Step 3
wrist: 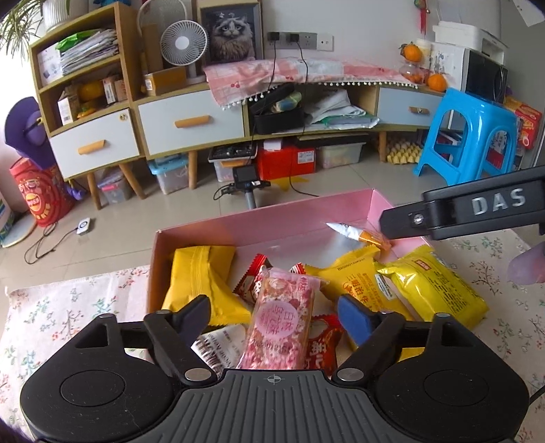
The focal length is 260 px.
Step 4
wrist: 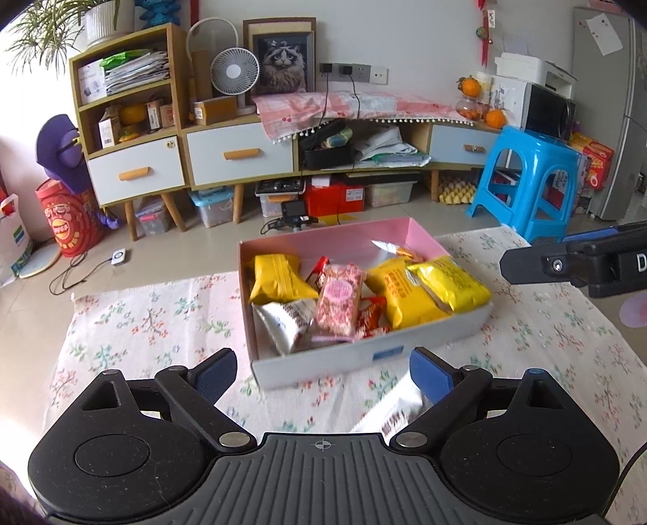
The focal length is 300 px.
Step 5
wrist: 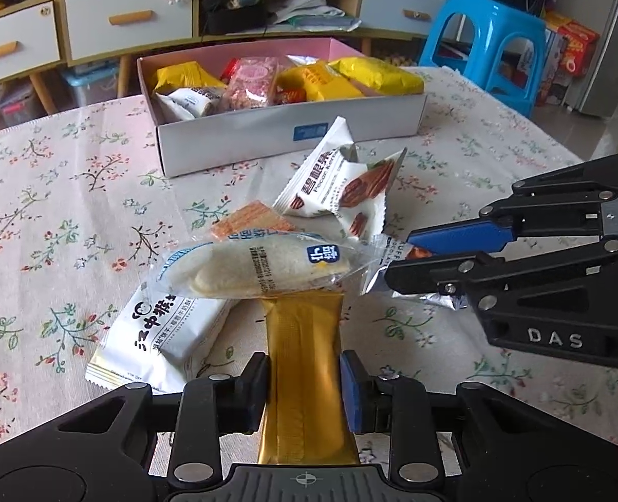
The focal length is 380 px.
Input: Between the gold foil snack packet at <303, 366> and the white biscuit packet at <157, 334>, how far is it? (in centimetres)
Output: Around 7.6 centimetres
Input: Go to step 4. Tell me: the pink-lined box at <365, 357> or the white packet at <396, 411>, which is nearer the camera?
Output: The white packet
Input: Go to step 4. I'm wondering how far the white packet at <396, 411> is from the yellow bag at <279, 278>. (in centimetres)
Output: Around 18.2 centimetres
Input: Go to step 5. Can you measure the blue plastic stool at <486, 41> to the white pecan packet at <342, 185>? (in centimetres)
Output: Around 107.9 centimetres
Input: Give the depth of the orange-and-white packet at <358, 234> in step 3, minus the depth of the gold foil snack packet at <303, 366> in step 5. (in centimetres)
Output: 10.0 centimetres
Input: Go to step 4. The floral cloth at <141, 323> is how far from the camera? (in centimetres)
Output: Around 32.8 centimetres
